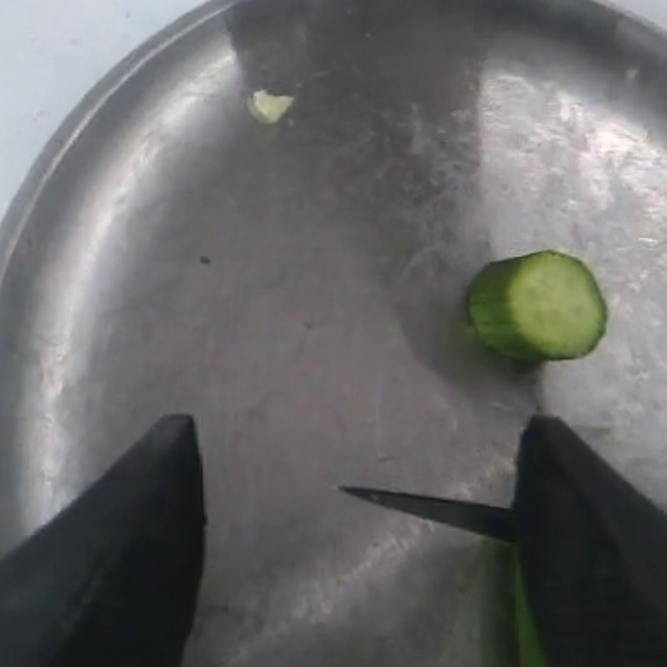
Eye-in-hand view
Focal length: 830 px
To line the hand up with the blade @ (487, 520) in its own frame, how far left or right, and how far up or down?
Right 0.029 meters; down 0.051 meters.
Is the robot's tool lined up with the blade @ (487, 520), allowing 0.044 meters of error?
Nope.
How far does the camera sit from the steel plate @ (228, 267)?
Approx. 0.192 meters.
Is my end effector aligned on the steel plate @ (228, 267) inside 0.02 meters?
Nope.
